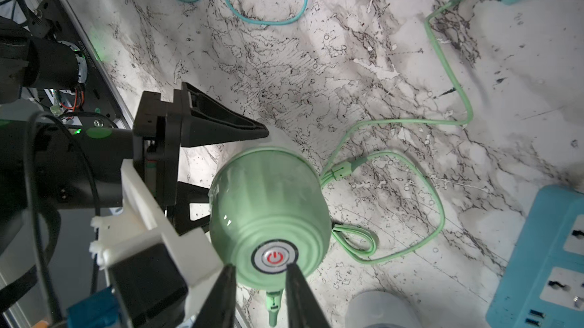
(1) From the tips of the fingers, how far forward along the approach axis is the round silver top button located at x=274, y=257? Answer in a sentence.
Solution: Looking down the gripper's axis, the fingertips are behind the round silver top button located at x=274, y=257 by 3.2 cm.
